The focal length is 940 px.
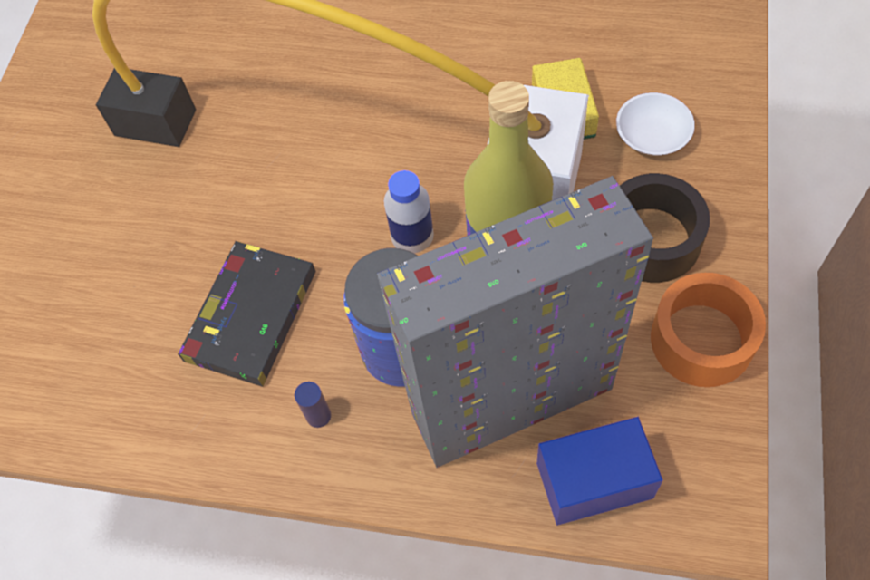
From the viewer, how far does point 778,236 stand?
176.5 cm

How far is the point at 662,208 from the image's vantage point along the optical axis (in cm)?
99.1

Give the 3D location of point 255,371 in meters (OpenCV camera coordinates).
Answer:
(-0.175, 0.079, 0.917)

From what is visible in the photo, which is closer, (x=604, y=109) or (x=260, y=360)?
(x=260, y=360)

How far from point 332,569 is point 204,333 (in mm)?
726

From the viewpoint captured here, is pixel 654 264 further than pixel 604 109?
No

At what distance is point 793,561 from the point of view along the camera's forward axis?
4.898 feet

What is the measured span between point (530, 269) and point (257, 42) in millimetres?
636

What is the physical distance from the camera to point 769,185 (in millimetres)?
1818

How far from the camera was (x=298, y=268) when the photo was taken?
967 mm

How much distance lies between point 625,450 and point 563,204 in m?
0.257

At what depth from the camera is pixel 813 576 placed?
1.480 m

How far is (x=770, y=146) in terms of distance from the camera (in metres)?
1.860

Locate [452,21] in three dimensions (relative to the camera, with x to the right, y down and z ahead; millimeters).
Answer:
(21, -324, 1137)

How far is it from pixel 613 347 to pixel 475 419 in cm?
13.3

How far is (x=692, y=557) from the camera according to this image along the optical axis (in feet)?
2.719

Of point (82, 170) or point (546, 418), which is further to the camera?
point (82, 170)
